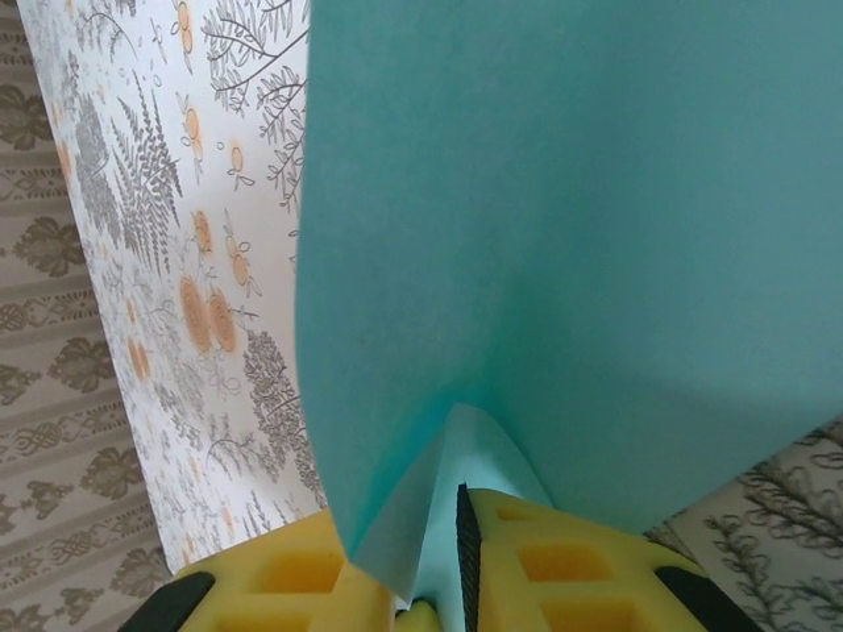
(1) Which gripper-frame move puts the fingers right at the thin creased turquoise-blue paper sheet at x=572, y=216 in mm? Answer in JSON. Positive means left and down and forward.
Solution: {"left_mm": -21, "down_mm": -52, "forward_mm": 8}
